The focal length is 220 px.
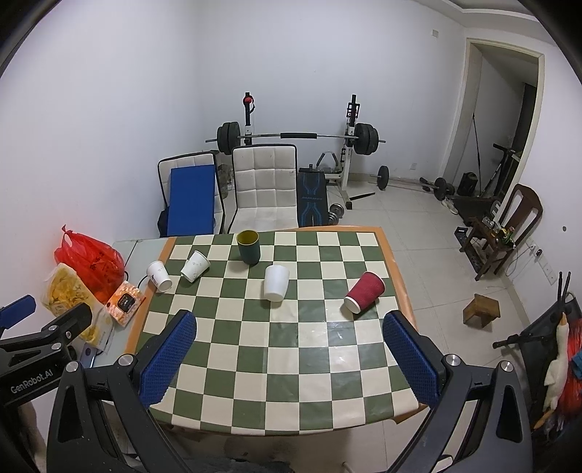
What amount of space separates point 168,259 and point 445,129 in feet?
10.311

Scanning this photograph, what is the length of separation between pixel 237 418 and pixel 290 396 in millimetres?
143

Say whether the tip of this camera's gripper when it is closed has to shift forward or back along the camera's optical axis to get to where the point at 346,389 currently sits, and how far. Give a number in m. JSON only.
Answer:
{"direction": "forward", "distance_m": 0.334}

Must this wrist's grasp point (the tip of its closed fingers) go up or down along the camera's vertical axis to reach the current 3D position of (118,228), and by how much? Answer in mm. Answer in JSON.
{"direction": "up", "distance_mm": 127}

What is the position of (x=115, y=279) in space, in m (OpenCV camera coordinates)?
(-0.630, 0.118, 0.627)

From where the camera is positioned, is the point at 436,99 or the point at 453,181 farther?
the point at 453,181

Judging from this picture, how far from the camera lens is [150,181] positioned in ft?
3.747

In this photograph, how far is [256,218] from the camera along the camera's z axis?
1394mm

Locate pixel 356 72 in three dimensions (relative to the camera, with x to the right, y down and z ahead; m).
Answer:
(0.661, -1.727, 1.640)

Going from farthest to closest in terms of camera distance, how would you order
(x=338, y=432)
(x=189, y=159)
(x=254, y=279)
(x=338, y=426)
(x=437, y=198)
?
(x=437, y=198)
(x=189, y=159)
(x=338, y=432)
(x=254, y=279)
(x=338, y=426)

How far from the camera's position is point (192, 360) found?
0.510m

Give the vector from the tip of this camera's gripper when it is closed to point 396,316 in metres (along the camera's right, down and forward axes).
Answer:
(0.050, -0.003, -0.034)

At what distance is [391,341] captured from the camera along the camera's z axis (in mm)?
95

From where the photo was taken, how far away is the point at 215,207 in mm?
1392

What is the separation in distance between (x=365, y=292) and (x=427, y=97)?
257.3 centimetres

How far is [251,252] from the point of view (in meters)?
0.703

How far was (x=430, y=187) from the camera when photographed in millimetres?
2593

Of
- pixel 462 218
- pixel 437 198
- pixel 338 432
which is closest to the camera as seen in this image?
pixel 338 432

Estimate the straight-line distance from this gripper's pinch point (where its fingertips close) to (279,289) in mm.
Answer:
496

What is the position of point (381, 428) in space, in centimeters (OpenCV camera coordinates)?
(49.5, 97.5, 83.2)

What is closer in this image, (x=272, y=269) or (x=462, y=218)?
(x=272, y=269)

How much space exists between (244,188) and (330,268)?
89.7 cm

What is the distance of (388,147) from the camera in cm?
229.1

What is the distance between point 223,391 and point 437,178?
10.266 ft

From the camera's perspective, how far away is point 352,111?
177.1cm

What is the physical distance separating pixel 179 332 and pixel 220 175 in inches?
91.76

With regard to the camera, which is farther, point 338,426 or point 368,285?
point 368,285
